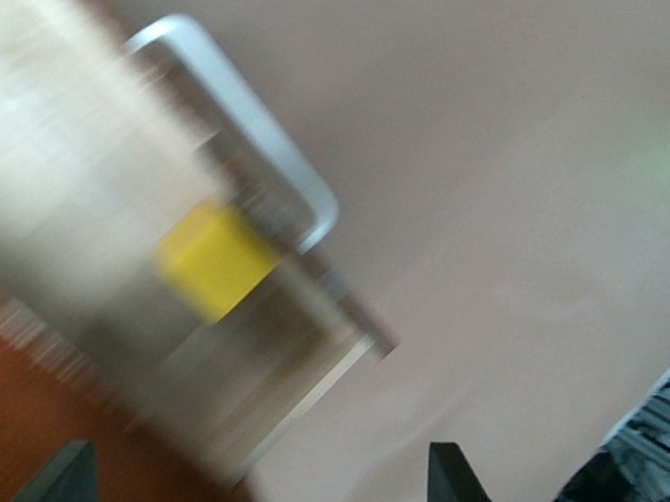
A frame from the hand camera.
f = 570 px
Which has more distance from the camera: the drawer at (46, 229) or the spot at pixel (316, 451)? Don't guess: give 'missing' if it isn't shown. The spot at pixel (316, 451).
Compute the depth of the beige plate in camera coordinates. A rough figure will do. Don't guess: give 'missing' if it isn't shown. missing
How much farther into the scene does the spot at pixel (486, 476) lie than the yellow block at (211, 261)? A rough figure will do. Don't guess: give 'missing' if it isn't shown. 15in.
